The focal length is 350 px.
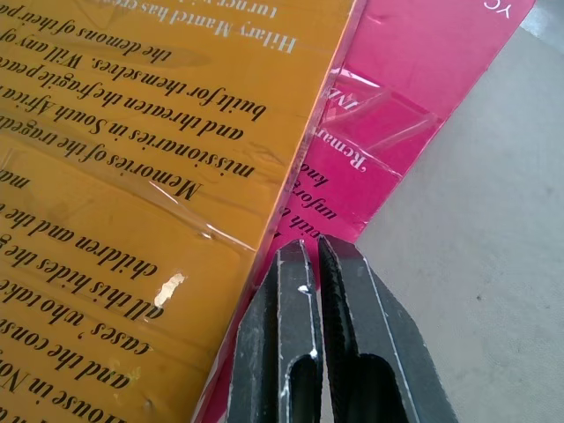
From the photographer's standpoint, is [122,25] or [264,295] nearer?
[264,295]

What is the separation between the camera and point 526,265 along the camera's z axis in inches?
4.76

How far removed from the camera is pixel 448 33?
12.4 cm

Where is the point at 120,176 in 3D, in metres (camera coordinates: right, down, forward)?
(-0.046, -0.010, 0.099)

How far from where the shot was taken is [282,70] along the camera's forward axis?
0.346 ft

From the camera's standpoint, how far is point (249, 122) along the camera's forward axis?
0.10 metres

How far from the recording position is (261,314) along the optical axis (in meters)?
0.07

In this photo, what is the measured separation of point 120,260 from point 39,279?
0.073 feet

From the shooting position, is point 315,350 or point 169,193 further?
point 169,193

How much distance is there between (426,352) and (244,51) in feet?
0.31

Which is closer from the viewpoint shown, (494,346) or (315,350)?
(315,350)

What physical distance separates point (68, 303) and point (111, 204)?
2.8 cm

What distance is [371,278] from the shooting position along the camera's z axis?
75 millimetres

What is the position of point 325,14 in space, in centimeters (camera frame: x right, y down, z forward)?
(1.5, -6.3, 11.0)

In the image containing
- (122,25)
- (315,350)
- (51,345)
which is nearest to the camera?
(315,350)

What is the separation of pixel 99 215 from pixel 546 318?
5.71 inches

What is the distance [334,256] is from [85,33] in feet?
0.36

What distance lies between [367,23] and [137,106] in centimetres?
8.5

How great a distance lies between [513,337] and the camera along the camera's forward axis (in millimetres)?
113

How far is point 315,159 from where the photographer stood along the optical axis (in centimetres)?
11.1

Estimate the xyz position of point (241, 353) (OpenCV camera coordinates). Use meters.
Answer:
(-0.007, 0.025, 0.061)

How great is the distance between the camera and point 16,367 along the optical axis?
85 millimetres

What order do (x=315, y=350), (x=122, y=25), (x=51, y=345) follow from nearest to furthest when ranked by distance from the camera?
(x=315, y=350) < (x=51, y=345) < (x=122, y=25)
